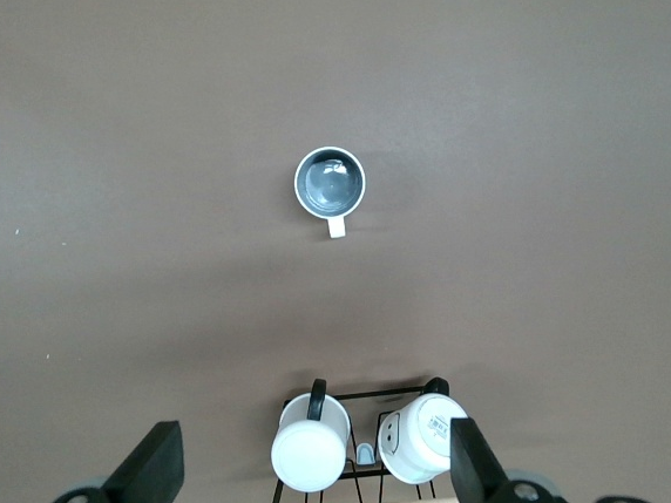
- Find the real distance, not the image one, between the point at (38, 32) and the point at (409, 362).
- Straight line: 66.7 cm.
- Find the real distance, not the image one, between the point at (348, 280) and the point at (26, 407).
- Straight line: 51.8 cm.
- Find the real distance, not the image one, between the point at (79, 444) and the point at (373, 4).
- Straight line: 75.7 cm.
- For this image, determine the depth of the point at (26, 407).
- 67.6 cm from the camera.
